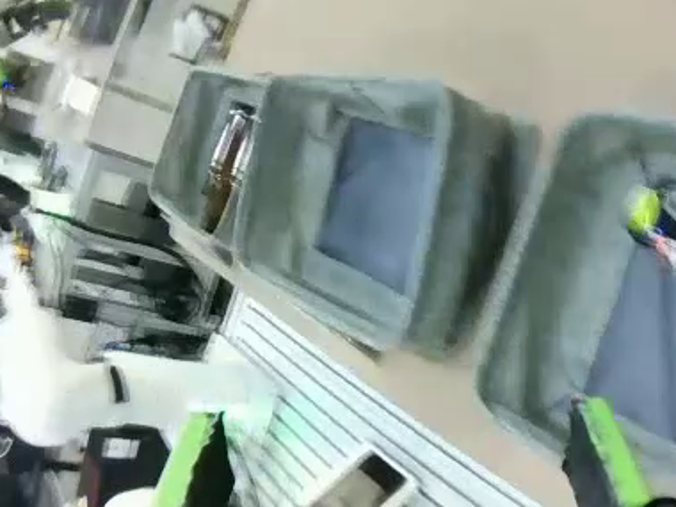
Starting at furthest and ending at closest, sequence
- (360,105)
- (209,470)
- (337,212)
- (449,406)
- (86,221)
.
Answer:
(86,221)
(337,212)
(360,105)
(449,406)
(209,470)

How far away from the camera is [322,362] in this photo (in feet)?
3.047

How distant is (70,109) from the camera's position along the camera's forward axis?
2.240 m

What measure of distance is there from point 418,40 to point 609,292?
38.0 cm

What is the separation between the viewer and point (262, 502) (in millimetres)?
961

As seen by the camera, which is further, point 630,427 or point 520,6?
point 520,6

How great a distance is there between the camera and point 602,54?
49.4 centimetres

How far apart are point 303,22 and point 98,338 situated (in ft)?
6.673

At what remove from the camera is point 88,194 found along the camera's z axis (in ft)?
7.312

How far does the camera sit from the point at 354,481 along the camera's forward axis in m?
0.754

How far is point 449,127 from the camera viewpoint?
1.556ft

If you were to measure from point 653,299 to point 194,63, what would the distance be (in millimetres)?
2887

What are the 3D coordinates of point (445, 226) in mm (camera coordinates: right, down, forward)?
(83, -21, 492)

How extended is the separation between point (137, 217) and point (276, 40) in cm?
175.2

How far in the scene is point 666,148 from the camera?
41.2 cm

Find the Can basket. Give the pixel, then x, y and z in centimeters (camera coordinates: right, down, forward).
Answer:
(520, 331), at (12.9, 5.6, 44.2)

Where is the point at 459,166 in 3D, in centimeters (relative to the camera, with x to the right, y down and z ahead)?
(9.4, -6.7, 48.7)

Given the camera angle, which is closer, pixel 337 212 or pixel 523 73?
pixel 523 73
